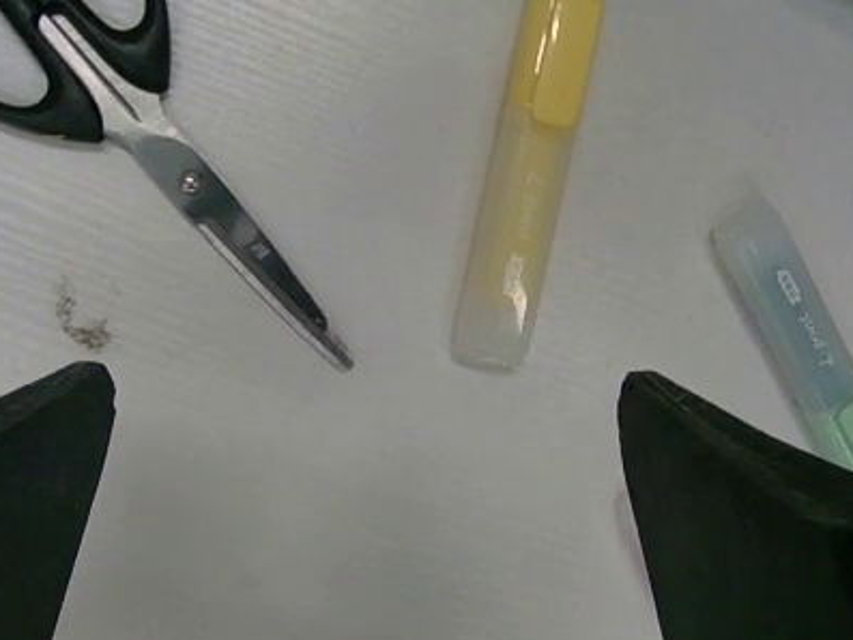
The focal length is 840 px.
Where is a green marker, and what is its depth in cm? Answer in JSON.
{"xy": [755, 248], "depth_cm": 27.3}
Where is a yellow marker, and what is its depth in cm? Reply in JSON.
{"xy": [564, 11], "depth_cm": 24.9}
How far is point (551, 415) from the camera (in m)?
0.27
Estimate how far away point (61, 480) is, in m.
0.13
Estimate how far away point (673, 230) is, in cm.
27.4
